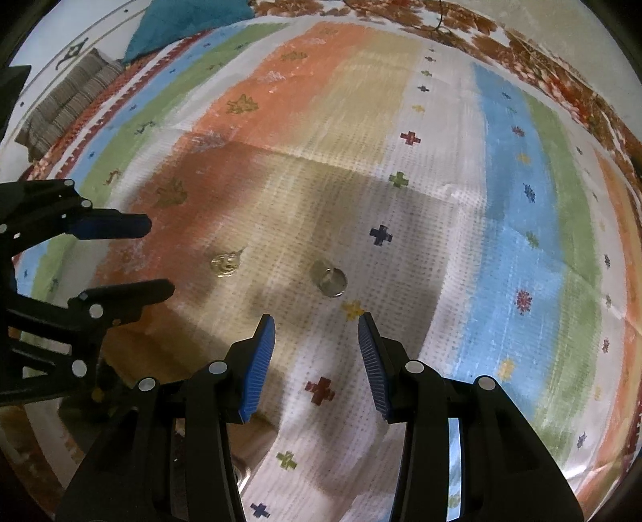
[request] How far is it from pixel (391, 200) over to pixel (355, 149)?
1: 16 mm
2: 31 mm
3: 62 mm
[reply] 3: 62 mm
[request] At what distance from the camera does pixel (391, 200) appear?
1: 47 mm
2: 185 mm
3: 94 mm
4: 24 mm
[reply] 2: 185 mm
[request] How far away from the viewer does pixel (182, 213) sit?
1: 340 mm
2: 190 mm
[reply] 2: 190 mm
[request] Is pixel (355, 149) at a shallower depth than pixel (338, 253)?
1: No
2: Yes
[reply] 1: No
